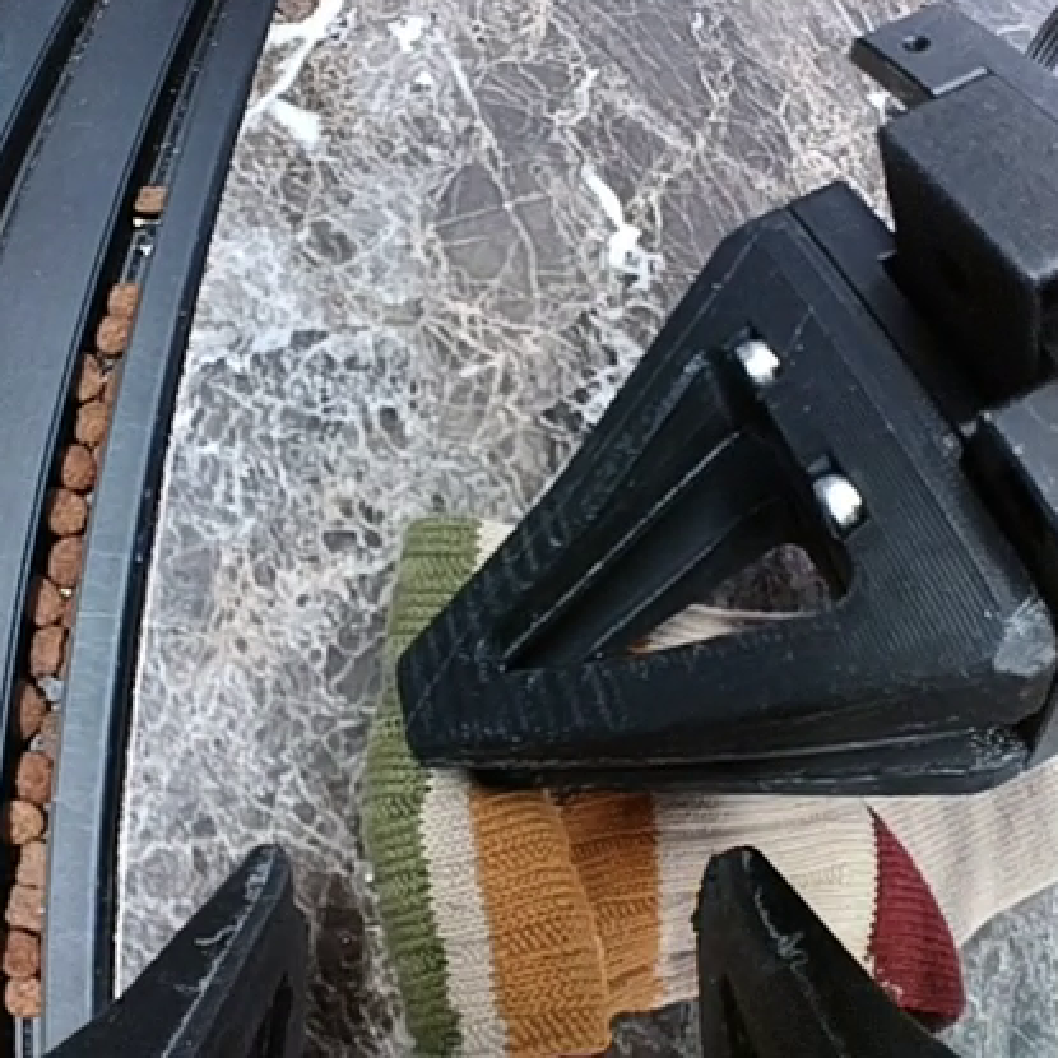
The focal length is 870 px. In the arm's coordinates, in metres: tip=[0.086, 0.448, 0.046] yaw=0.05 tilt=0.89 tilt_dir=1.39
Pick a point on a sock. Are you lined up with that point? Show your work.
Sock: pixel (539, 906)
Where the gripper would land if it went straight down: (476, 880)
Offset right in the image ~ 0.008 m
Offset up in the image ~ -0.003 m
Image right, in the arm's axes = (cos(yaw), sin(yaw)) = (cos(0.05), sin(0.05)) = (0.999, 0.050)
Image up, in the arm's axes = (-sin(yaw), cos(yaw)) = (-0.050, 0.999)
Move = offset right * image right + offset up * image up = 0.008 * (0.999, 0.050) + (-0.003) * (-0.050, 0.999) = (0.008, -0.003) m
New position = tip + move = (0.086, 0.448) + (0.008, -0.003) = (0.094, 0.445) m
Length of the move = sqrt(0.008**2 + (-0.003)**2) = 0.009 m
Lined up (within 0.02 m)? 0.009 < 0.02, so yes
